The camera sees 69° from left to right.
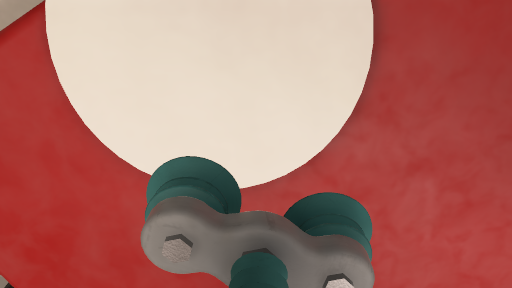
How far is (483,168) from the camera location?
0.363m

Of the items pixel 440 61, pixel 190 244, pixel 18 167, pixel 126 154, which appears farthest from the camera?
pixel 18 167

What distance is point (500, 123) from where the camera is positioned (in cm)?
34.4

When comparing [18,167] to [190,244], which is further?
[18,167]

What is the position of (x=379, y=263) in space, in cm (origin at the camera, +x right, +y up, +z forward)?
(13.7, -13.2, 41.3)

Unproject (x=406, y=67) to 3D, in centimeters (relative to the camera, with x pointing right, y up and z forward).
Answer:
(13.1, 6.7, 32.6)

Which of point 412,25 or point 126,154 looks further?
point 126,154

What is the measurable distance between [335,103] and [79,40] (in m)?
0.221

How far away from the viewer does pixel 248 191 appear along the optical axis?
0.381 metres

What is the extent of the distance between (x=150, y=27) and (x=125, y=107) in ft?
0.243

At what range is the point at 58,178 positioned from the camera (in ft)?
1.251

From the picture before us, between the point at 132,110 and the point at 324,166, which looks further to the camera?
the point at 324,166

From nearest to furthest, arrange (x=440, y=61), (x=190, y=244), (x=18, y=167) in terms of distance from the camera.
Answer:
(x=190, y=244) < (x=440, y=61) < (x=18, y=167)

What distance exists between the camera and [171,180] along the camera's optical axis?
118 millimetres

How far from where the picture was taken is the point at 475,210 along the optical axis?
38.2 cm

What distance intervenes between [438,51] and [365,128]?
89 mm

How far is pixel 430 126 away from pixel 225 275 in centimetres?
29.8

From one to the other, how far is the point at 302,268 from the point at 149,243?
0.045 m

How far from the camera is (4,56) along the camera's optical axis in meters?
0.333

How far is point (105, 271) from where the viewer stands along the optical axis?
42.9cm

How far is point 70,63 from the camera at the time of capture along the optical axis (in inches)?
12.50

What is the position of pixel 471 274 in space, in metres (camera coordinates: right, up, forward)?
(0.240, -0.145, 0.416)

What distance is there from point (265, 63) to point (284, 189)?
5.27 inches
